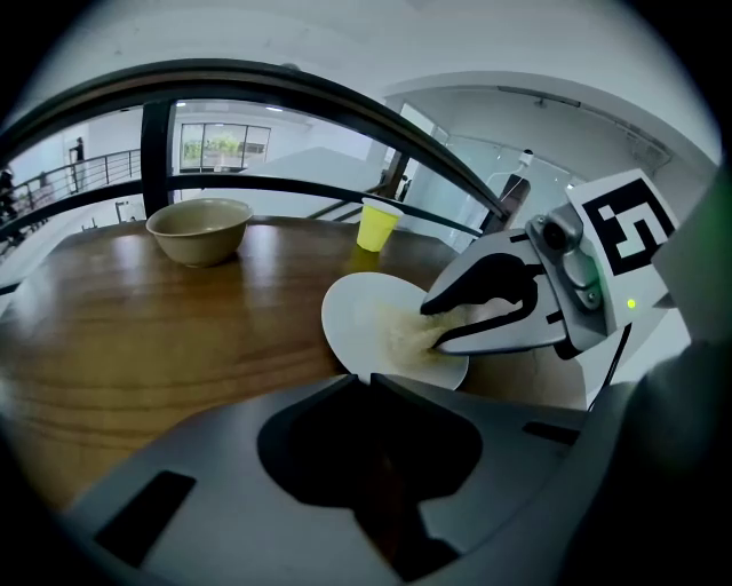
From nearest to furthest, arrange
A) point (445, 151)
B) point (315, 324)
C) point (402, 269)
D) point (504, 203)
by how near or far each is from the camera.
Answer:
point (315, 324) → point (402, 269) → point (445, 151) → point (504, 203)

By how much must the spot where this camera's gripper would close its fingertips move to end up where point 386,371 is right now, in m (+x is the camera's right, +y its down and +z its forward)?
(0.009, 0.012, 0.021)

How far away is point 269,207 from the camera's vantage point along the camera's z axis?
1555mm

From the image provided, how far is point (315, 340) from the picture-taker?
136mm

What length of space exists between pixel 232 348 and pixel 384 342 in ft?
0.403

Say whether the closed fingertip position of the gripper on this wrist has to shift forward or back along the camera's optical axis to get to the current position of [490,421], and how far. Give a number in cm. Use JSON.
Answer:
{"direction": "back", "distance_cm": 6.8}

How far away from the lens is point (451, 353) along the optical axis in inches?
4.98

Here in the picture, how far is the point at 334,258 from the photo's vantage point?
9.76 inches

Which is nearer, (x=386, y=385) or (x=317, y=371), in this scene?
(x=386, y=385)

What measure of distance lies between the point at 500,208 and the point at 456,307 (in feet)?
3.878

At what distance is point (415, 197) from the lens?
11.999 feet

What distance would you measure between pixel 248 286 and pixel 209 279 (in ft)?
0.143

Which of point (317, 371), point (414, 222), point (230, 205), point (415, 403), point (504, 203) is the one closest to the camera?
point (415, 403)

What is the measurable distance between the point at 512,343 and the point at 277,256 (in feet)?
0.837

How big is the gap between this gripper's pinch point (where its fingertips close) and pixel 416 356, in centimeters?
4.9

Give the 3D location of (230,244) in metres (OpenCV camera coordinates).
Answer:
(-0.140, -0.048, 0.150)

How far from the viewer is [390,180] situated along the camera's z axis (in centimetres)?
194.3

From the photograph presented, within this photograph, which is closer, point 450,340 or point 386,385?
point 386,385

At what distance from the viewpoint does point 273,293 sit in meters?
0.159

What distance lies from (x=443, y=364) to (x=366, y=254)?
0.686ft

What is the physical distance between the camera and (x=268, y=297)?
0.502 feet

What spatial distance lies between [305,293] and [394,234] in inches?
13.63

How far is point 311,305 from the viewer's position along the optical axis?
0.539ft

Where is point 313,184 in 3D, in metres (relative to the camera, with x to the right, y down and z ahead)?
(-0.127, -0.262, 0.380)

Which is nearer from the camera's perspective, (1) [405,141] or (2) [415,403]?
(2) [415,403]

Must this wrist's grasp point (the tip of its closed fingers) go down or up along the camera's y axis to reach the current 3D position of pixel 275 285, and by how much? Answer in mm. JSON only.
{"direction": "up", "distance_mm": 58}

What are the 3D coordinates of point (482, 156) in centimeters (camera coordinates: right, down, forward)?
(227.1, -261.8, 248.1)
